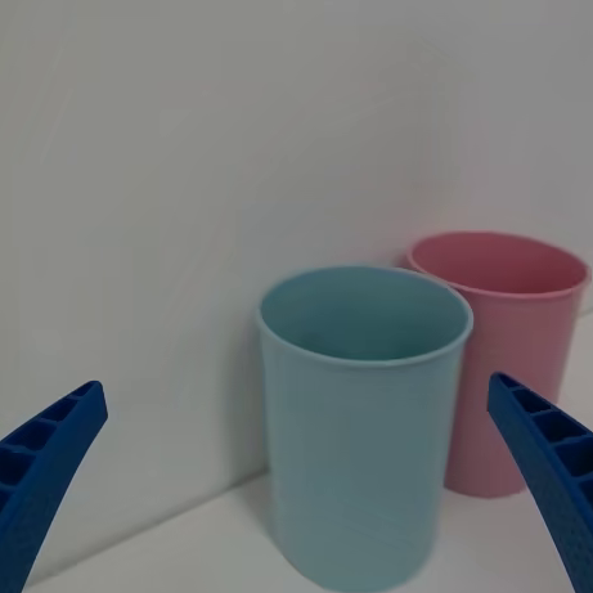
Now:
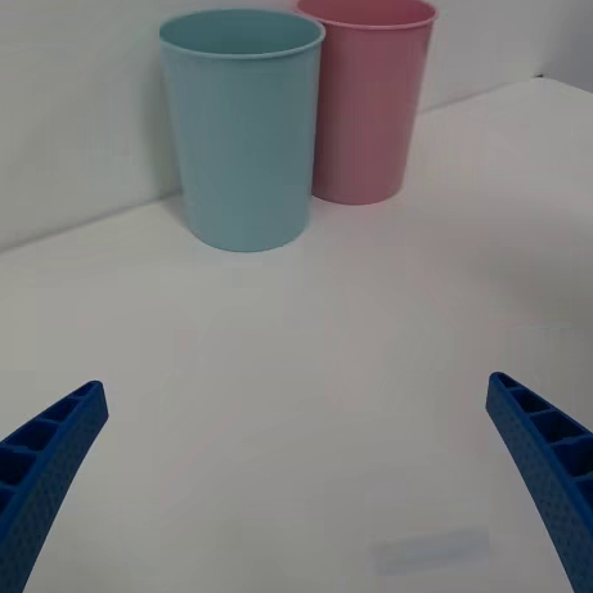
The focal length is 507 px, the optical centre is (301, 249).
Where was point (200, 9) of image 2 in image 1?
[300, 269]
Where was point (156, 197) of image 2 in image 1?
[234, 483]
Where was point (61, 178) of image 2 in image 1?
[121, 479]
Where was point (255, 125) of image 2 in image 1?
[391, 439]
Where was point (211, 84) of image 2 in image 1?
[338, 394]
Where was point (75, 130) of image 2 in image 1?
[145, 420]
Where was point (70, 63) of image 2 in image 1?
[148, 345]
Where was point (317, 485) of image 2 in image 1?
out of view
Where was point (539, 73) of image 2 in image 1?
out of view
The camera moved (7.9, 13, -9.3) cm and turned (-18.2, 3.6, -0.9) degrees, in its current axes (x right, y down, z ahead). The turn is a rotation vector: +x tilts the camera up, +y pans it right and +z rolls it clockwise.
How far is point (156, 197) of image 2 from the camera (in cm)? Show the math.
Match in image 1: (234, 483)
Lens distortion: small
Without the rotation = (234, 483) rotated by (18.2, -3.6, 0.9) degrees = (206, 308)
Parallax in y = 308 − 197 = 111 px
Pixels from centre = 308 − 249 = 59 px
Depth = (focal length × move down − pixels from centre × move ahead) / parallax = (507 × 13 − 59 × (-9.3)) / 111 = (6591 − (-548.7)) / 111 = 7139.7 / 111 = 64.3 cm
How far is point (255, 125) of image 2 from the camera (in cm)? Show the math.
Match in image 1: (391, 439)
Lens distortion: small
Without the rotation = (391, 439) rotated by (18.2, -3.6, 0.9) degrees = (352, 270)
Parallax in y = 270 − 125 = 145 px
Pixels from centre = 270 − 249 = 21 px
Depth = (focal length × move down − pixels from centre × move ahead) / parallax = (507 × 13 − 21 × (-9.3)) / 145 = (6591 − (-195.3)) / 145 = 6786.3 / 145 = 46.8 cm
